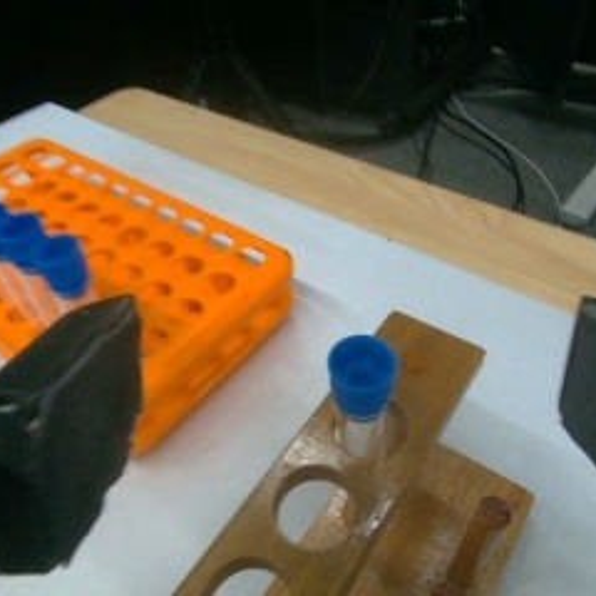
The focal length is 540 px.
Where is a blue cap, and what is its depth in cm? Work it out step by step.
Location: (361, 358)
Endpoints: (362, 336), (362, 418)
Size in pixels = 418 - 336 = 82 px
Physical size ~ 2.0 cm
Distance from the camera = focal length * physical size / size in pixels = 540 * 2.0 / 82 = 13.2 cm
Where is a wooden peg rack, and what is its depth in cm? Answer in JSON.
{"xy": [366, 525], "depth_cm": 14.1}
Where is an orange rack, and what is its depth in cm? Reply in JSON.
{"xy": [204, 274], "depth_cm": 26.9}
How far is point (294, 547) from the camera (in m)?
0.14
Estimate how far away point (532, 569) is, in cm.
20.7
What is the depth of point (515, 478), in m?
0.23
